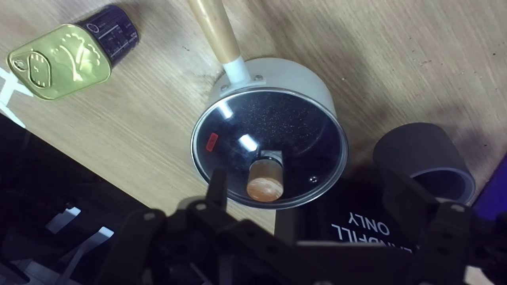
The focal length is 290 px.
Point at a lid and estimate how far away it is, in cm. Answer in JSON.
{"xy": [268, 123], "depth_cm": 28.6}
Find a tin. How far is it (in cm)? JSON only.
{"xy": [64, 62], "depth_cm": 26.7}
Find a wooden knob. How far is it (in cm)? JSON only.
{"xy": [264, 186], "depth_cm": 28.9}
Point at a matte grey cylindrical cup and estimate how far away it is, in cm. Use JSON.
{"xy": [416, 151], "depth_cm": 33.7}
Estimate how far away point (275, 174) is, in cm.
29.0
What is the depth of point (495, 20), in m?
0.287
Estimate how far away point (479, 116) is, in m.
0.355
